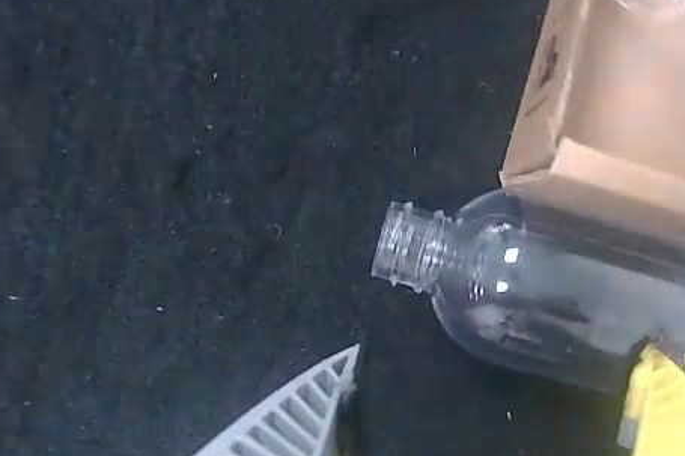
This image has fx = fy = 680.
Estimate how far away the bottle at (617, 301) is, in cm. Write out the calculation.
Physical size ≈ 3.8 cm
Edge pixels: (593, 387), (637, 235)
Apparent size = √((637 - 593)² + (387 - 235)²) = 158 px
Depth = focal length × physical size / apparent size = 680 × 3.8 / 158 = 16.4 cm
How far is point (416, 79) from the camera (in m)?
0.184
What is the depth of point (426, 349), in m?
0.186
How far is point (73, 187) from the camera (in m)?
0.175
